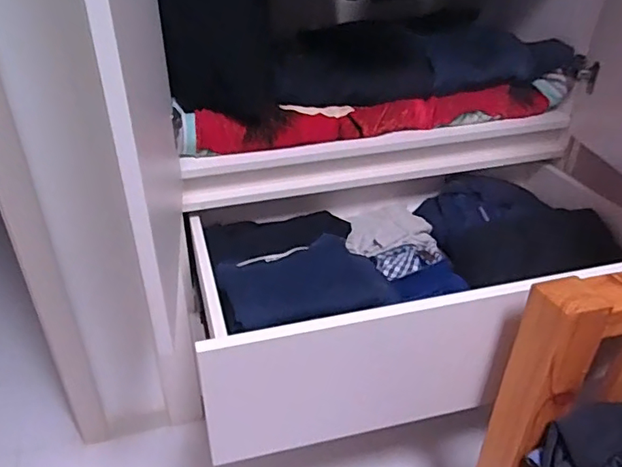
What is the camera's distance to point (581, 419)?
0.767m

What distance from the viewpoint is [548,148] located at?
1173 mm

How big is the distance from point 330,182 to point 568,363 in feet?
1.751

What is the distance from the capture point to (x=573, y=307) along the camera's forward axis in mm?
656

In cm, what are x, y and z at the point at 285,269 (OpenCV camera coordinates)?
(-4.6, 6.3, 88.6)

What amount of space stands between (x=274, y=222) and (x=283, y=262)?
0.219m

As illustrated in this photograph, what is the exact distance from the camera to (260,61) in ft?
3.243

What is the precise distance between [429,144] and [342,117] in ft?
0.665

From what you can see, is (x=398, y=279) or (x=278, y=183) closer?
(x=398, y=279)

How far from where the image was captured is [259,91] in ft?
3.257

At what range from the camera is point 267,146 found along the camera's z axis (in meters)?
0.990

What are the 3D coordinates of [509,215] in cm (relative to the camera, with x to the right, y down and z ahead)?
(41.8, -3.9, 113.6)

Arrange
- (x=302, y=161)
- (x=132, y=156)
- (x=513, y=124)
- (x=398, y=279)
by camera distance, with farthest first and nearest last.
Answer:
(x=513, y=124)
(x=302, y=161)
(x=398, y=279)
(x=132, y=156)

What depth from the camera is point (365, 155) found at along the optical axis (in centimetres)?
104.5

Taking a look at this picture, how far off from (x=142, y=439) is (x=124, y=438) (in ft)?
0.144

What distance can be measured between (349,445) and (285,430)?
18.05 inches

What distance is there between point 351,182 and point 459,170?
10.50 inches

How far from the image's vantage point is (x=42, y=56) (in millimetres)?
774

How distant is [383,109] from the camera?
1.035 metres

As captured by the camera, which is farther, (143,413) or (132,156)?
(143,413)

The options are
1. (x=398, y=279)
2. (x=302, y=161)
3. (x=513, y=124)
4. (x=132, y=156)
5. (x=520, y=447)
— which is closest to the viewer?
(x=132, y=156)

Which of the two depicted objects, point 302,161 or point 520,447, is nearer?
point 520,447

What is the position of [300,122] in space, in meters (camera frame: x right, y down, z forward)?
(-0.023, -0.219, 1.013)
